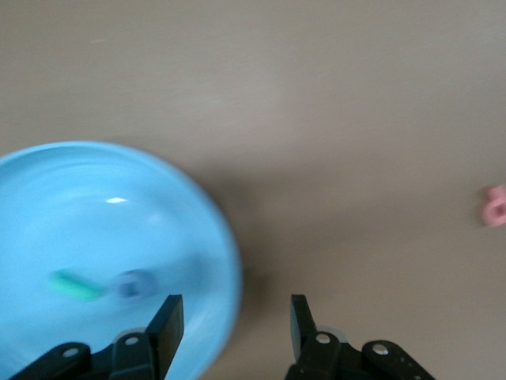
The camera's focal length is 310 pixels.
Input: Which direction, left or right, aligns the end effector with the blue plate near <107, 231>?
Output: Should be left.
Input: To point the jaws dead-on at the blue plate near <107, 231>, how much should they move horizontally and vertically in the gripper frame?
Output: You'd move 9.8 centimeters left and 2.9 centimeters up.
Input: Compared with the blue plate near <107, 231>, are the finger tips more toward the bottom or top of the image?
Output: The finger tips are nearer the bottom of the image than the blue plate near <107, 231>.
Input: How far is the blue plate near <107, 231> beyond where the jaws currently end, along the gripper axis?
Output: It's 6.1 centimeters.
